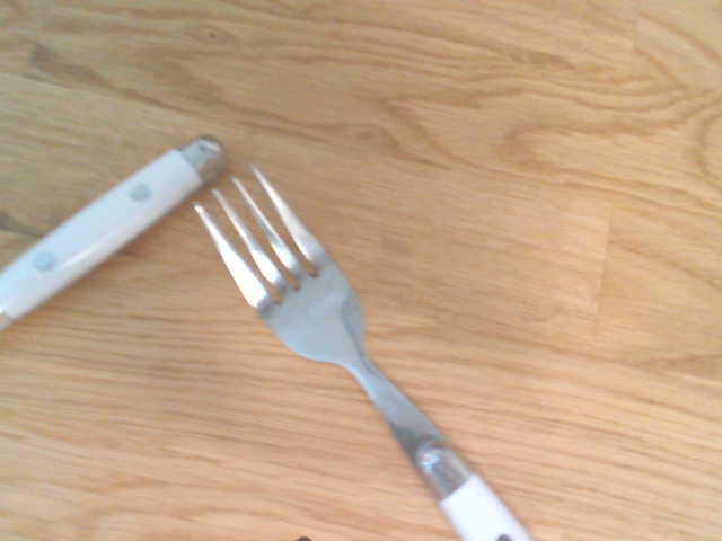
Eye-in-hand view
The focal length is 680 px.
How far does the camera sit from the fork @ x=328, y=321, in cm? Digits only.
20.6
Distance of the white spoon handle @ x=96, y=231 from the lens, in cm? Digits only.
19.3
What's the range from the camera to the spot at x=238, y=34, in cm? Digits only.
22.8
